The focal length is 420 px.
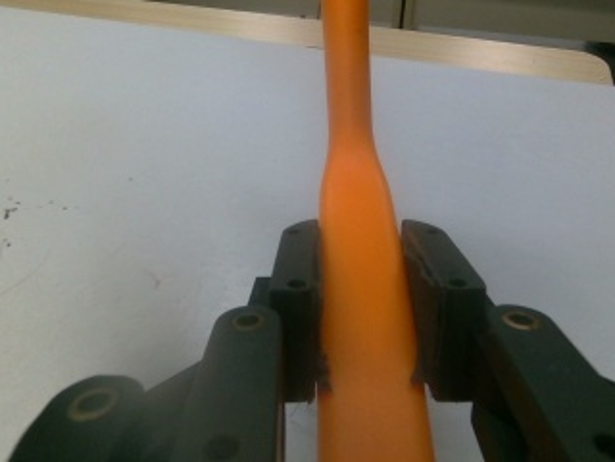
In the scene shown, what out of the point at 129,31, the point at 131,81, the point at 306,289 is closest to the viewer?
the point at 306,289

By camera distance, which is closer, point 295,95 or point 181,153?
point 181,153

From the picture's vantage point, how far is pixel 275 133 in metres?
0.262

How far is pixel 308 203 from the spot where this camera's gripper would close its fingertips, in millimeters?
111

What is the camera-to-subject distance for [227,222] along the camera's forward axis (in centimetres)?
21.3

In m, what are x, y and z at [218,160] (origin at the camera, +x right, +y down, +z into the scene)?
(-0.052, -0.041, 0.247)

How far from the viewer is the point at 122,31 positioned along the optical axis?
373 mm

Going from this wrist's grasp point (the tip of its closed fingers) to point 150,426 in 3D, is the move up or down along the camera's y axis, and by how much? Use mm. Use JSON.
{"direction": "down", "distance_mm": 20}

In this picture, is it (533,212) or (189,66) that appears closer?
(533,212)

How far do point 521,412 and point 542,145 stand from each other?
232 millimetres

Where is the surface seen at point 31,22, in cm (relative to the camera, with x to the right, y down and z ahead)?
(-25.7, -19.5, 39.7)

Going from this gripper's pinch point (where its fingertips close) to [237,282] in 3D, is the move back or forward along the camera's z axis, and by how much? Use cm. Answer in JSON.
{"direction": "forward", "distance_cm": 7.6}

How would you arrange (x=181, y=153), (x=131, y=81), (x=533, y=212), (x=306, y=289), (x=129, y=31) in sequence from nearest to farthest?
(x=306, y=289), (x=533, y=212), (x=181, y=153), (x=131, y=81), (x=129, y=31)

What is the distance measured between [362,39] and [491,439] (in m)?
0.128

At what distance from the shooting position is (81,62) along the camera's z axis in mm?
337

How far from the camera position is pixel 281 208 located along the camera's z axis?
21.8 cm

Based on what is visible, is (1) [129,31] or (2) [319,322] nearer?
(2) [319,322]

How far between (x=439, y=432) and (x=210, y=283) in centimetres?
11.0

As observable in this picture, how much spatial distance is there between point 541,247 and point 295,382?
0.528 feet

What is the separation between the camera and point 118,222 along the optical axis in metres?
0.217

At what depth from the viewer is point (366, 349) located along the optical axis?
0.084 metres

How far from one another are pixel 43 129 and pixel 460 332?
0.964 feet

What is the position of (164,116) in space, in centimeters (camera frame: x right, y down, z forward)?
(-9.5, -7.6, 28.0)

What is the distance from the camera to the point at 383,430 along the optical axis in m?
0.075

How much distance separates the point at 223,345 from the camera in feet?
0.215

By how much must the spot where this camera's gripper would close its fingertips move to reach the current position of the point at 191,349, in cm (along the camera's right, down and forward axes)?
(-5.9, 3.9, 5.6)

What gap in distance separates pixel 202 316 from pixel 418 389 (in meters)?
0.117
